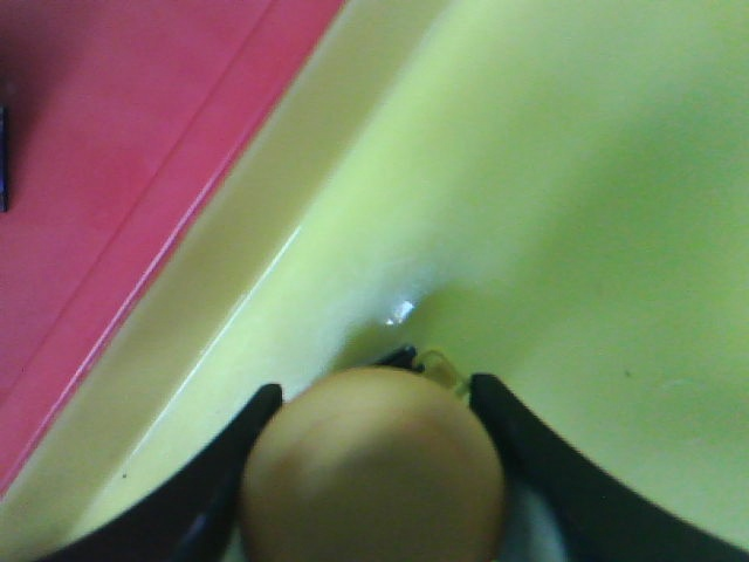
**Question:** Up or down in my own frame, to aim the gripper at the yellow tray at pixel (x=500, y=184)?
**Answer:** Up.

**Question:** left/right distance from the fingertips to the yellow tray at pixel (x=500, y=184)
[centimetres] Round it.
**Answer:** Right: 3 cm.

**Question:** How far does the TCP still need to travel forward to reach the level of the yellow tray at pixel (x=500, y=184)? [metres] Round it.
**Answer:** 0.04 m.

